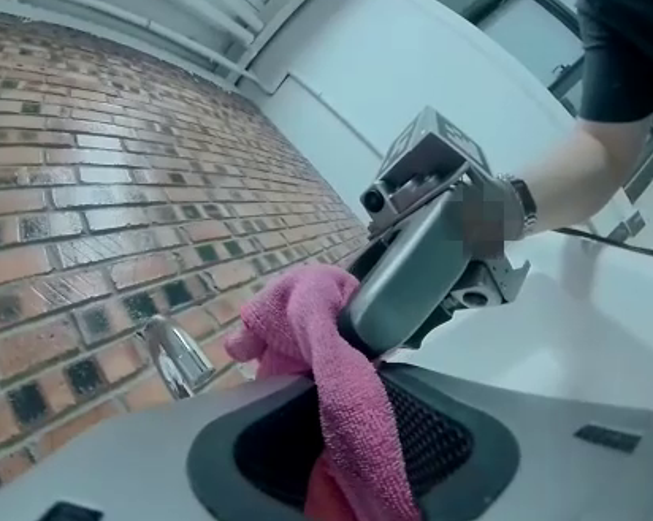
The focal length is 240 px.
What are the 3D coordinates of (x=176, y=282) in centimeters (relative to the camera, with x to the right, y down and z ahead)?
(-26.6, 4.1, 39.1)

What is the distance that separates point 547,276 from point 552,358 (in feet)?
0.446

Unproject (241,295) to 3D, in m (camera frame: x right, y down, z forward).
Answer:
(-0.176, 0.073, 0.483)

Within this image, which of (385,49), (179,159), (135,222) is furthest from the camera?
(385,49)

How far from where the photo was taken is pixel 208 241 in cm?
50.7

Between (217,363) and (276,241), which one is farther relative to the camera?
(276,241)

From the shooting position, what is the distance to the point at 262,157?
1.030 metres

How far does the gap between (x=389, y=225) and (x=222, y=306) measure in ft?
1.226

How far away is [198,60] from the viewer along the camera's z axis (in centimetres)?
139.2

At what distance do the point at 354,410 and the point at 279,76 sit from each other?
2071 millimetres

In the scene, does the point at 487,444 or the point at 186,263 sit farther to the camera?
the point at 186,263

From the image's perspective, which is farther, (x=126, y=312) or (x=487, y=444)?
(x=126, y=312)

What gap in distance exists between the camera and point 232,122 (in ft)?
3.453

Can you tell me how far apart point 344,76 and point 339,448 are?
1820 millimetres

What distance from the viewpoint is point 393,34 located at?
45.23 inches

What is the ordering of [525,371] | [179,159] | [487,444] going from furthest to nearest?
[179,159], [525,371], [487,444]

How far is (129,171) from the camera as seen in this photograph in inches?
17.17

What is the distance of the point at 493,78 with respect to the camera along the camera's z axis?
0.988 m

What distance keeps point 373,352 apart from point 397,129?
1.530 m

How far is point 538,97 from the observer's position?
0.900 m

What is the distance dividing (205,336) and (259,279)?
20.2 cm

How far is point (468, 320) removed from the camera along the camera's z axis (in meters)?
0.389

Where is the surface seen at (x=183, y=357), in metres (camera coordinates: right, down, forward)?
(-0.103, 0.070, 0.154)
